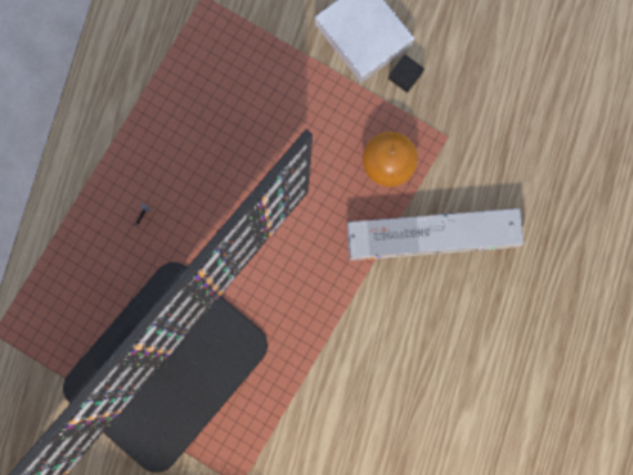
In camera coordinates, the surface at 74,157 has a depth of 1.44 meters.
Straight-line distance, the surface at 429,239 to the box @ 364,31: 0.27 meters.
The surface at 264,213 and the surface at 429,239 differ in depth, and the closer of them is the surface at 264,213.
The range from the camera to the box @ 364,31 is 1.43 meters.
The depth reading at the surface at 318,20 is 1.44 meters.
